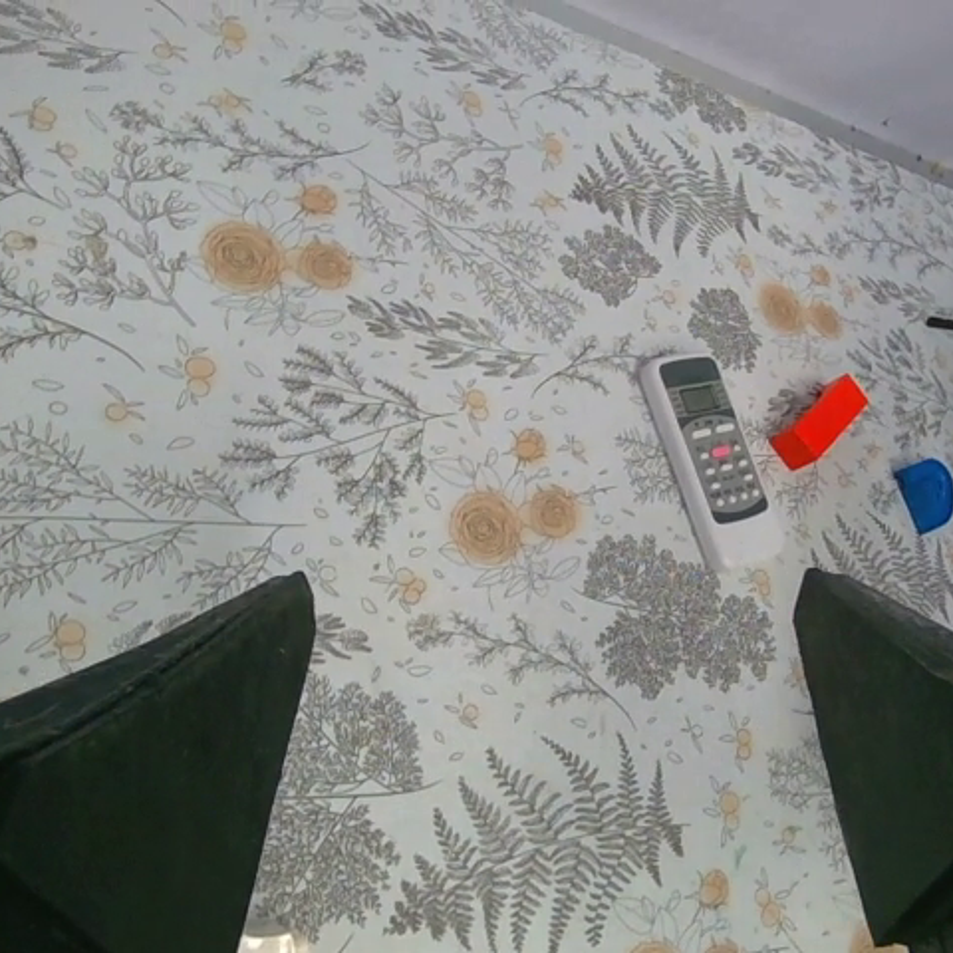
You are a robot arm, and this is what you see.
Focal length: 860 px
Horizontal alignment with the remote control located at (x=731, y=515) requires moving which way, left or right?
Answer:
right
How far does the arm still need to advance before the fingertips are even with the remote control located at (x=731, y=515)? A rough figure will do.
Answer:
23 centimeters
